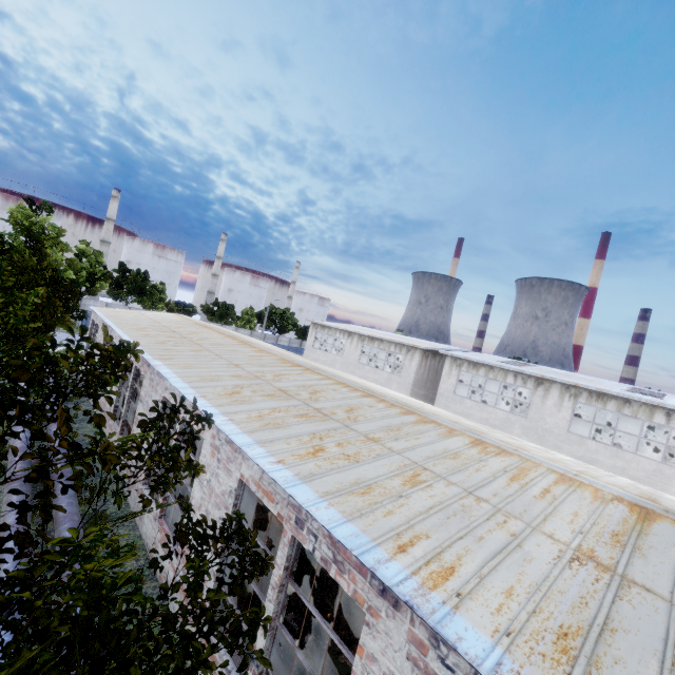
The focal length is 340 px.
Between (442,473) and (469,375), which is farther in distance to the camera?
(469,375)

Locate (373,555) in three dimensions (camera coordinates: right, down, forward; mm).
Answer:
(473, 2833, 4391)

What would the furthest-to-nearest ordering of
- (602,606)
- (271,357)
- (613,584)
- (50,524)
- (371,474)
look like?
(271,357) → (50,524) → (371,474) → (613,584) → (602,606)

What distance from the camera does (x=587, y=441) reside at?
2073cm

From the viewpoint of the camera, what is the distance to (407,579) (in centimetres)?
408

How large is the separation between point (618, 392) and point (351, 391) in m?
17.6

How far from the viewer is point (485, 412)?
25.4 m

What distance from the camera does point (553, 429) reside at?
22125mm

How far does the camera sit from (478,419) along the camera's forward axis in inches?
1011

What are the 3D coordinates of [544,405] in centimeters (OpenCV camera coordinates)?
(1393, 457, 2269)

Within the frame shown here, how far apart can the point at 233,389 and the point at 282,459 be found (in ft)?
14.9

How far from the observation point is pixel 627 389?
74.7 ft

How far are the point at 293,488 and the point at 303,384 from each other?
684cm

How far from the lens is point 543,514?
603 centimetres

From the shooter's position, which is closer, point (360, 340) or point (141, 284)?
point (360, 340)

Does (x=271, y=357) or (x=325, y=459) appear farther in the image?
(x=271, y=357)

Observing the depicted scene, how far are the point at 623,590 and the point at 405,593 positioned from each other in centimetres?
308

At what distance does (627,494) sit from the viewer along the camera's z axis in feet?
24.5

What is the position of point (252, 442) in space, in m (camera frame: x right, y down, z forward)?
(-1.78, 2.20, 7.08)

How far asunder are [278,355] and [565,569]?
46.5 feet

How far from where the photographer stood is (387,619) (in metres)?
4.16

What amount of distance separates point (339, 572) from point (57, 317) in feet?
36.3

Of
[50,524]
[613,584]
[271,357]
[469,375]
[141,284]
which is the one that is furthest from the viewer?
[141,284]
